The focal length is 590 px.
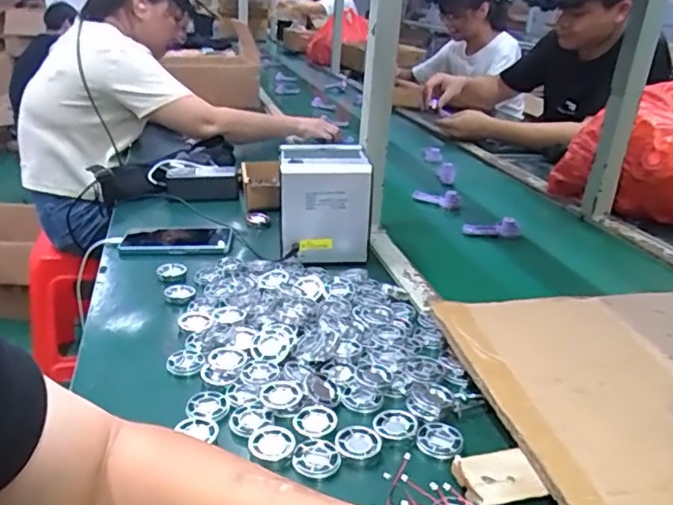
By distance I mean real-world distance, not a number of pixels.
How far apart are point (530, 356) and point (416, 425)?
146 millimetres

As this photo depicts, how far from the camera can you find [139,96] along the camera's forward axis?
4.255ft

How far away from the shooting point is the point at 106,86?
131.6 centimetres

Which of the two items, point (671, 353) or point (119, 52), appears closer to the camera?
point (671, 353)

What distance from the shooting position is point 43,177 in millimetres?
1412

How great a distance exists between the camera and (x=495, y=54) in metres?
2.177

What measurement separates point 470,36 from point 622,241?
1449 millimetres

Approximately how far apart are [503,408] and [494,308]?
164mm

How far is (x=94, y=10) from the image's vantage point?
4.692 feet

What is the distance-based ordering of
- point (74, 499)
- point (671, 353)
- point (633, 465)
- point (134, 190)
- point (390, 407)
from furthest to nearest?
point (134, 190) → point (671, 353) → point (390, 407) → point (633, 465) → point (74, 499)

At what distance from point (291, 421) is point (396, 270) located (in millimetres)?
375

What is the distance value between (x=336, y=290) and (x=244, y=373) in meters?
0.191

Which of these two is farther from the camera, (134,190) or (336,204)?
(134,190)

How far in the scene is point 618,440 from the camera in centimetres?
50.0

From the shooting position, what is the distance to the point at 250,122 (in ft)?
4.587

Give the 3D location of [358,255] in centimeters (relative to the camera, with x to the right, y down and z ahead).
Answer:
(3.0, 0.5, 84.0)

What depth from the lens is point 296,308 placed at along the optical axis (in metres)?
0.678

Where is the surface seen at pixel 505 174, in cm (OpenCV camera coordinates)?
(39.3, -18.2, 140.7)

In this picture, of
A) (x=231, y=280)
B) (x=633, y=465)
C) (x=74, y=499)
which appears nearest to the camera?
(x=74, y=499)

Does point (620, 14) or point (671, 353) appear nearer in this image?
point (671, 353)

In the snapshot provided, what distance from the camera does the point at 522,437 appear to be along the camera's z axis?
49.8 cm

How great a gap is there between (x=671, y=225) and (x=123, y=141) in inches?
46.10

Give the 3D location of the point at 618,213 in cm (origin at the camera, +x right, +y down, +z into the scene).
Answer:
(54.1, -7.4, 117.2)
